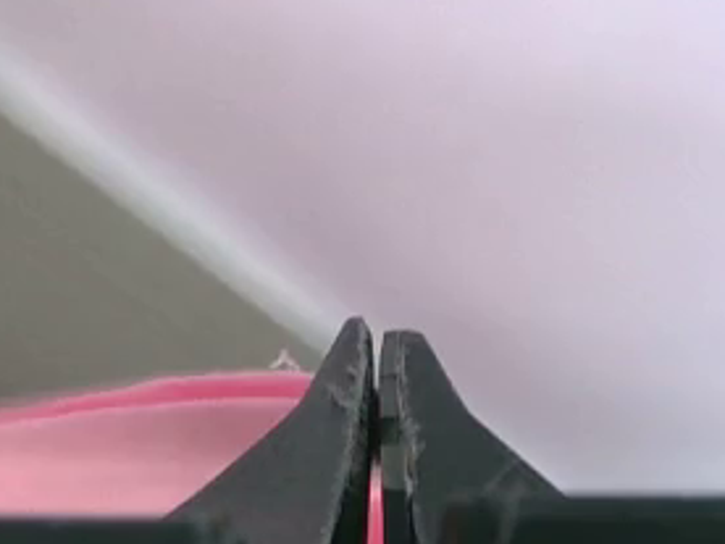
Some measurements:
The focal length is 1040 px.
- Which is closer to the camera if you compare pixel (90, 390) and pixel (306, 437)? Reply in plain English.
- It looks like pixel (306, 437) is nearer.
- Does pixel (686, 403) or pixel (392, 43) sit farther from the camera? Reply in plain English.
- The farther one is pixel (686, 403).
- Estimate the true distance between pixel (647, 534) and pixel (306, 437). Measure in mm. Reply in plain English.
- Close to 70 mm.
